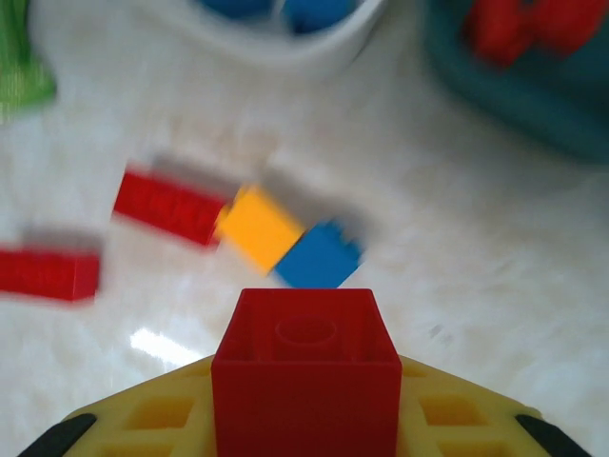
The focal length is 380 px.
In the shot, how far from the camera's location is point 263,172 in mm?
234

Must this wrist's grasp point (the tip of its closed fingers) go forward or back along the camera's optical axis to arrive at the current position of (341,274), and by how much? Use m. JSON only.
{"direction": "forward", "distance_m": 0.104}

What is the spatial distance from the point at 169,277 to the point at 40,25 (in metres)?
0.19

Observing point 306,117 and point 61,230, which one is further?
point 61,230

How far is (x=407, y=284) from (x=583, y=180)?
4.56 inches

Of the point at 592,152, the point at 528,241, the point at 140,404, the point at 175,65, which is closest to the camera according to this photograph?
the point at 140,404

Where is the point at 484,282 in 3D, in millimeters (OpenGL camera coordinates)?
(106, -29, -218)

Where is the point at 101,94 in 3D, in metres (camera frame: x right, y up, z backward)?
(-0.136, 0.092, -0.247)

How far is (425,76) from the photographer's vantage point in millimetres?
222

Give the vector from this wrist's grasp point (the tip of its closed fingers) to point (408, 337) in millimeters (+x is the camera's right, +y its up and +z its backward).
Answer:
(62, -28, -130)

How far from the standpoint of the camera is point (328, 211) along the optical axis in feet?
0.75

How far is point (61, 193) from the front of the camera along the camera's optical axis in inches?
9.89

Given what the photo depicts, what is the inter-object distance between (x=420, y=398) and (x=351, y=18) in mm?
155

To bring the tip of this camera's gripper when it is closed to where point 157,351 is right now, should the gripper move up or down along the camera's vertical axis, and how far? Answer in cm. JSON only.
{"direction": "down", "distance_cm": 4.3}

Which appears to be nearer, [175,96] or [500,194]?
[500,194]

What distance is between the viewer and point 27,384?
0.26 metres

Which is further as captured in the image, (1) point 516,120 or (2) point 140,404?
(1) point 516,120

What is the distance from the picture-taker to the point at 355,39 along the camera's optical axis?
0.19m

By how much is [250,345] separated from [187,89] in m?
0.21

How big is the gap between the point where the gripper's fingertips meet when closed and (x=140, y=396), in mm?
40

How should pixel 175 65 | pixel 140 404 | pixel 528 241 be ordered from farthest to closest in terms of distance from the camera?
pixel 175 65, pixel 528 241, pixel 140 404

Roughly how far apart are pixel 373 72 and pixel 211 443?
0.22 metres

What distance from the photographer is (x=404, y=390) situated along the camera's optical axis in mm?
69

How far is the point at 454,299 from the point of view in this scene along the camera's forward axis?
0.723ft

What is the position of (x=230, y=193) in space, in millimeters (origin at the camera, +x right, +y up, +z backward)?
(-47, 25, -237)

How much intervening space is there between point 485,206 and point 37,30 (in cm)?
31.5

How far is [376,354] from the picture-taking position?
6.6cm
